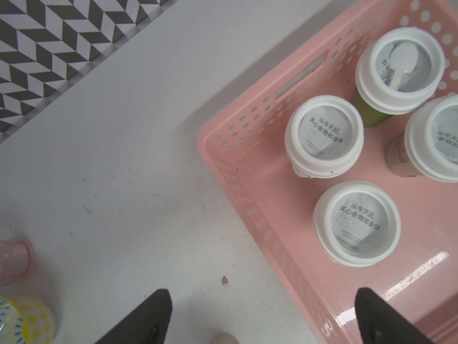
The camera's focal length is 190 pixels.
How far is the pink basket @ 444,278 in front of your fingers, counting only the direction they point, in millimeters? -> I'd say 85 mm.
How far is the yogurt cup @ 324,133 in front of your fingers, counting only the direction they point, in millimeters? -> I'd say 119 mm.
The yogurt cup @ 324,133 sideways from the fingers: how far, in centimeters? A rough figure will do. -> About 7 cm to the right, I think.
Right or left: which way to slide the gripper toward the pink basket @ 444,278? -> For the pink basket @ 444,278, it's right.
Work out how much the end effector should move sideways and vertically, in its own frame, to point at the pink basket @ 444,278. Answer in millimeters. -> Move the gripper 222 mm to the right and 103 mm down.
